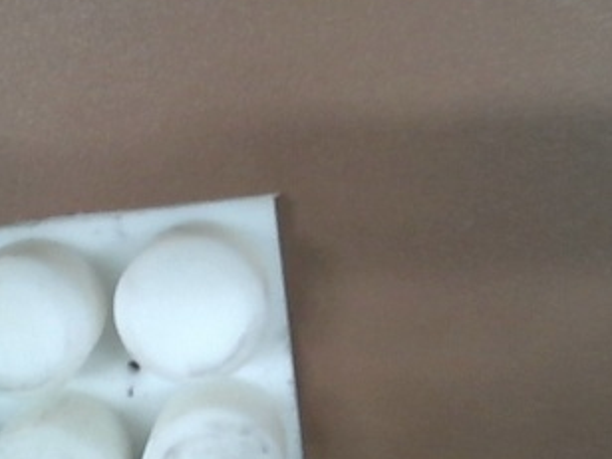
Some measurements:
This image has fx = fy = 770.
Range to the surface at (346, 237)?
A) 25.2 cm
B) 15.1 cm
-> B
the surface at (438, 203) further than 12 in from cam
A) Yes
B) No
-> B
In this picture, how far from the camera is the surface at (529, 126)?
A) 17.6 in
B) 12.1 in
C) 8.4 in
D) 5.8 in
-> D
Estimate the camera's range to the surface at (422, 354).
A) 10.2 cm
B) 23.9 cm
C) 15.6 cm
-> C
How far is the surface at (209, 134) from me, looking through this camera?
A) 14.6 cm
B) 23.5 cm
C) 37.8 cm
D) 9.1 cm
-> A
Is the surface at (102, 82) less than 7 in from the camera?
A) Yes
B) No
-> A
